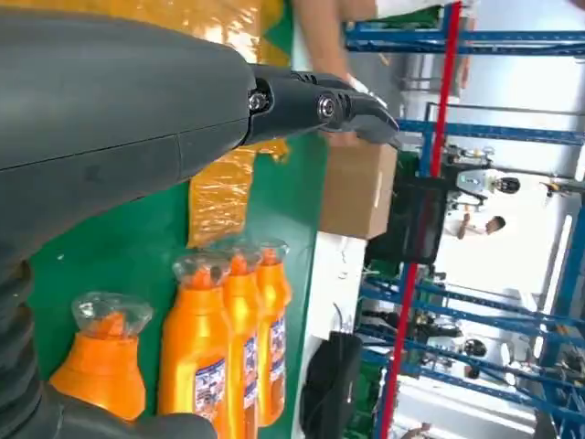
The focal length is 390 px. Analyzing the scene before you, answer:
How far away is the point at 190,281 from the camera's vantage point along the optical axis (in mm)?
435

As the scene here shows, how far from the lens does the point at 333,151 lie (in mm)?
851

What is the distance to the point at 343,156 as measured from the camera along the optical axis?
2.778ft

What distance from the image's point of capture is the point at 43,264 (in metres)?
0.308

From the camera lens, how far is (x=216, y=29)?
46.2cm

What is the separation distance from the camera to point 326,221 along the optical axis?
0.863m

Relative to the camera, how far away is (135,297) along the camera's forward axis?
1.323ft

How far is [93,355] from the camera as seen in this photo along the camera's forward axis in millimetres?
324

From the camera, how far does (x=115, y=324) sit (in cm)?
33.1
